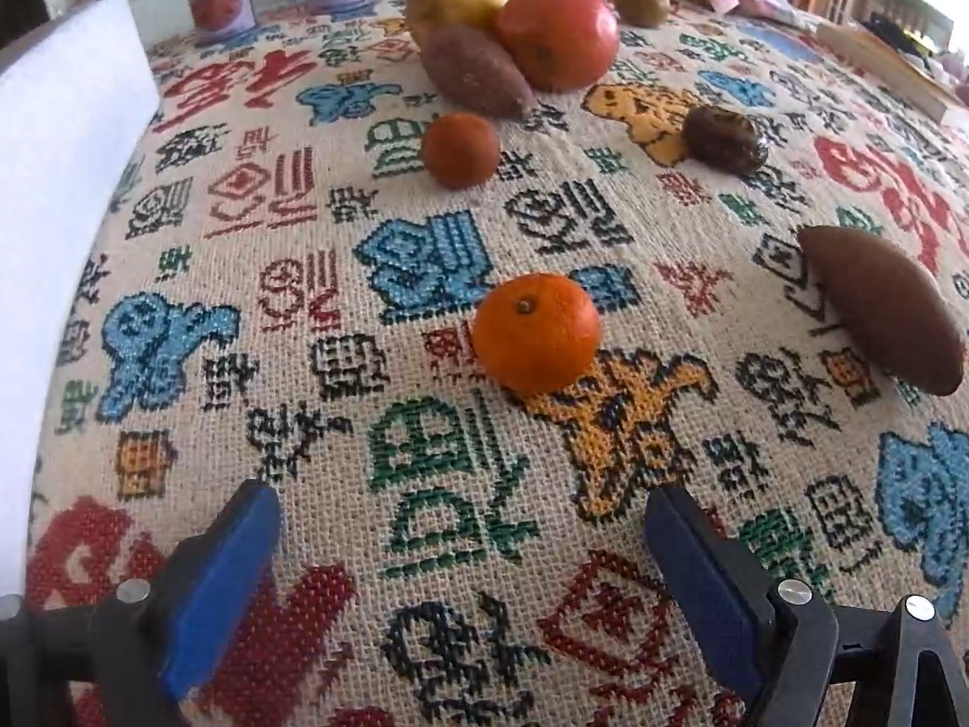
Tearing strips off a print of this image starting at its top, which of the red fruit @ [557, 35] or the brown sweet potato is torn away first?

The red fruit

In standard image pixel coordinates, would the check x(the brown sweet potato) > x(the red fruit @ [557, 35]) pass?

Yes

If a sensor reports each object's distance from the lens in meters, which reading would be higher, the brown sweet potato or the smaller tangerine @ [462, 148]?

The smaller tangerine

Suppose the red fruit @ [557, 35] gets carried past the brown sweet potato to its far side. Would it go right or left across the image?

Right

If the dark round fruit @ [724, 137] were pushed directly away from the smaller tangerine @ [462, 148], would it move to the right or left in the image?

Right

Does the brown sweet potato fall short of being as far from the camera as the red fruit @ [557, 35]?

Yes

